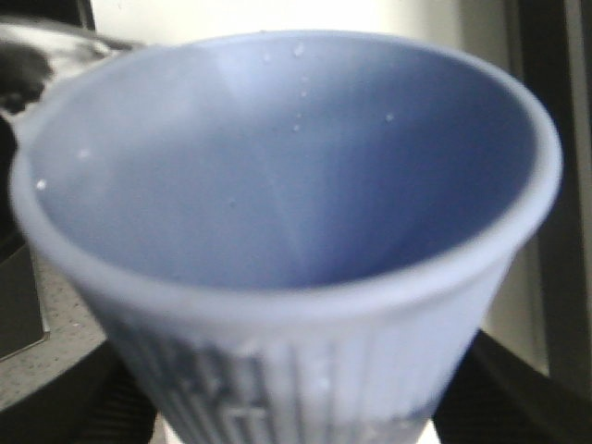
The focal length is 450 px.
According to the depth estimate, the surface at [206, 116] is 101 millimetres from the camera.
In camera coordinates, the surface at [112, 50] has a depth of 214 millimetres.
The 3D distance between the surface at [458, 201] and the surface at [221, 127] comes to 54 millimetres.
